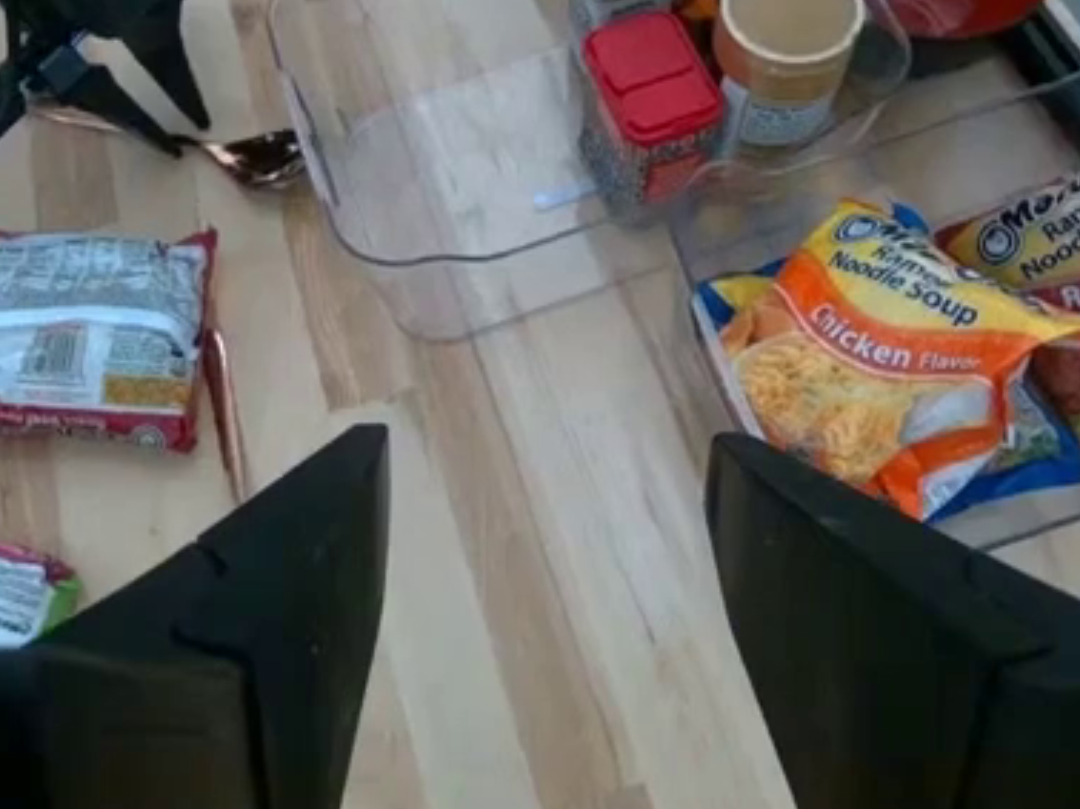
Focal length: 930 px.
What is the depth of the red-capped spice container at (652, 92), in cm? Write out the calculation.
Real span ≈ 8.1 cm
Edges: (603, 27), (681, 183)
Apparent span = √((681 − 603)² + (183 − 27)²) = 174 px
Depth = focal length × real span / apparent span = 930 × 8.1 / 174 = 43.3 cm
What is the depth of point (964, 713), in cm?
6.1
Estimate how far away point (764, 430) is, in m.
0.37
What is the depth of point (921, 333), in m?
0.34
